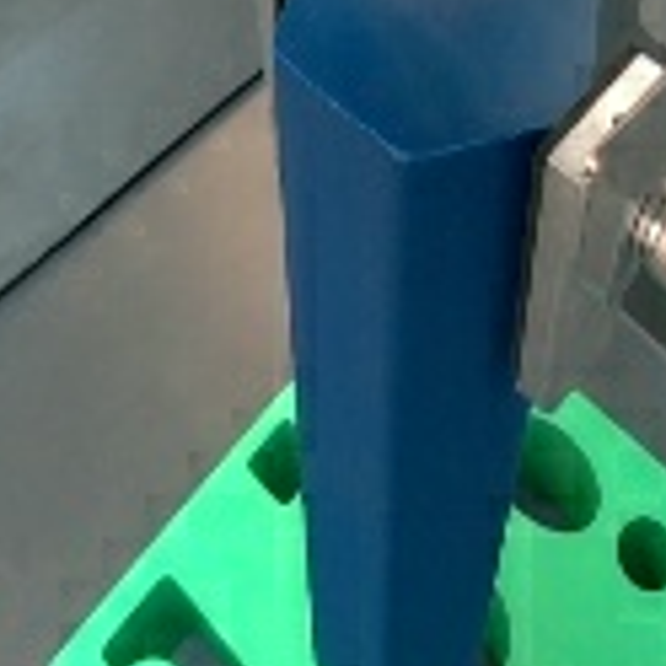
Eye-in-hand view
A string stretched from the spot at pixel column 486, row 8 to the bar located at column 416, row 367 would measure 42 mm.
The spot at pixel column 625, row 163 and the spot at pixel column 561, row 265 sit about 15 mm from each other.
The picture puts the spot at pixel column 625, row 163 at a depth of 103 mm.
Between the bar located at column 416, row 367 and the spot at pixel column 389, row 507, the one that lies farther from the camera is the spot at pixel column 389, row 507.
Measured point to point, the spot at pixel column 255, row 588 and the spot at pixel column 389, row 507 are 217 mm apart.
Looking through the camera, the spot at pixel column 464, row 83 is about 116 mm away.
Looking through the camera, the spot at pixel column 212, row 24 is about 571 mm away.
